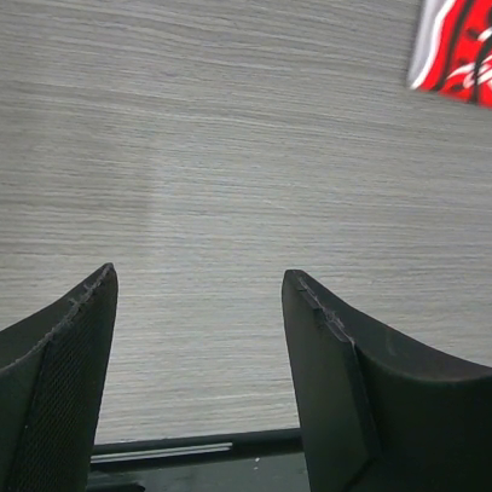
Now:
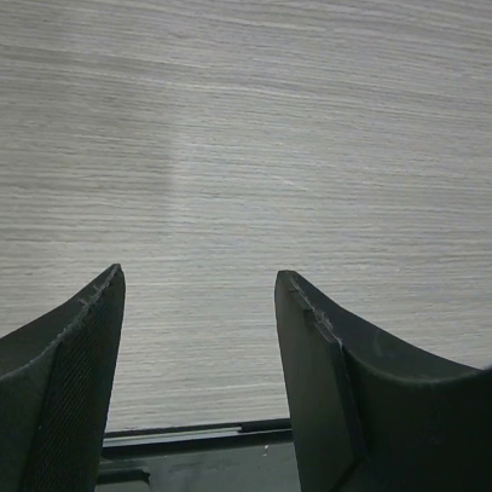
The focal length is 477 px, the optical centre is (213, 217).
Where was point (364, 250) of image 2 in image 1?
[338, 264]
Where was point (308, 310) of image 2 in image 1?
on the gripper
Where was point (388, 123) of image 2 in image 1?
[352, 149]
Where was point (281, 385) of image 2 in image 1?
[269, 394]
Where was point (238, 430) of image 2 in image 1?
[228, 446]
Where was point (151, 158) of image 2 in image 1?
[145, 179]
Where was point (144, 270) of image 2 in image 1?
[139, 281]
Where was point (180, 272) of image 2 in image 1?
[172, 284]
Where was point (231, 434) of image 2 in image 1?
[221, 449]
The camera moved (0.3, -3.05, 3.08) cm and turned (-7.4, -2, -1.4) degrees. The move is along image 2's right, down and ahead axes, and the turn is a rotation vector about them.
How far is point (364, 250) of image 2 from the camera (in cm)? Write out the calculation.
Match in image 1: (338, 264)
Lens distortion: small
Without the rotation = (338, 264) rotated by (7.4, 2, 1.4) degrees = (355, 206)
Parallax in y = 206 − 250 = -44 px
Pixels from centre = 206 − 217 = -11 px
Depth = (focal length × move down − pixels from centre × move ahead) / parallax = (477 × (-3.05) − (-11) × 3.08) / (-44) = (-1454.85 − (-33.88)) / (-44) = -1420.97 / (-44) = 32.3 cm
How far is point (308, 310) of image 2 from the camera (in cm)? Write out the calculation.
Match in image 1: it moves with the camera, so can't triangulate
Estimated depth ≈ 10.6 cm
